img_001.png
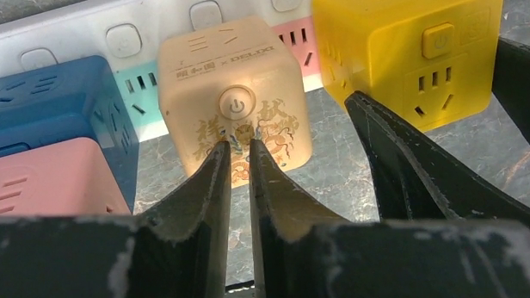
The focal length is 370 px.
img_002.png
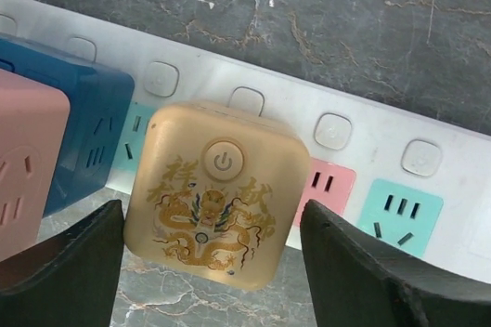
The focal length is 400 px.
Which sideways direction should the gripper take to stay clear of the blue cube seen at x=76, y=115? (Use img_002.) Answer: right
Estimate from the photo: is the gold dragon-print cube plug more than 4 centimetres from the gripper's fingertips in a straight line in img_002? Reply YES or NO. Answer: NO
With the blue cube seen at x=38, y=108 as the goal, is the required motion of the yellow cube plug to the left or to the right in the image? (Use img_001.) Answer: left
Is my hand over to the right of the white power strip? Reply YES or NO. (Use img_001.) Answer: YES
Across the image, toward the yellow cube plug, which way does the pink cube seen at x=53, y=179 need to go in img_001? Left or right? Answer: right
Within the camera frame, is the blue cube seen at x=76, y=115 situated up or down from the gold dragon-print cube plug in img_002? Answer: up
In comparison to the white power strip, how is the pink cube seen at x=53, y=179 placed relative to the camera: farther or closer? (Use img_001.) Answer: closer
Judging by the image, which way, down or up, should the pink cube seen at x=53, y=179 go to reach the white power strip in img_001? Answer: up
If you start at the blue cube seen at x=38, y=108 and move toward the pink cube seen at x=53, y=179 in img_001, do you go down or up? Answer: down
